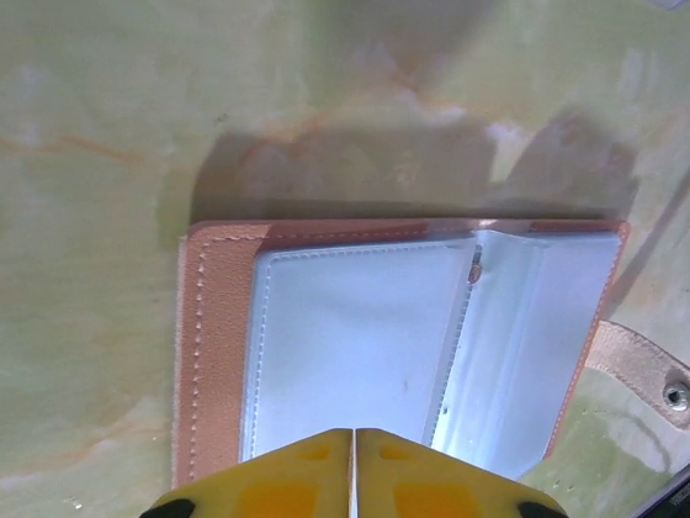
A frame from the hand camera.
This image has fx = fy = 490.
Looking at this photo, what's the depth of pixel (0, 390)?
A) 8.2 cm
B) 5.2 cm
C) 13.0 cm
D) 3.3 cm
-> A
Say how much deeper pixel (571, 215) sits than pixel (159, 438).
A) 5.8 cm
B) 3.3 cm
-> A
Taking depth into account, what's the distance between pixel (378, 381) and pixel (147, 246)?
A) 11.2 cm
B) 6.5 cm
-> B
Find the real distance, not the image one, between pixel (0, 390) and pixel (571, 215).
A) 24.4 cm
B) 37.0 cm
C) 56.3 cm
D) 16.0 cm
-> D
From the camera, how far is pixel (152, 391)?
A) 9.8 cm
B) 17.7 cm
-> A
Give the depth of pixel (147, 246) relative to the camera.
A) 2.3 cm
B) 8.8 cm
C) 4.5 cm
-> B
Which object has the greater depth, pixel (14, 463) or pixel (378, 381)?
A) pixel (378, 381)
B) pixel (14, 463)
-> A
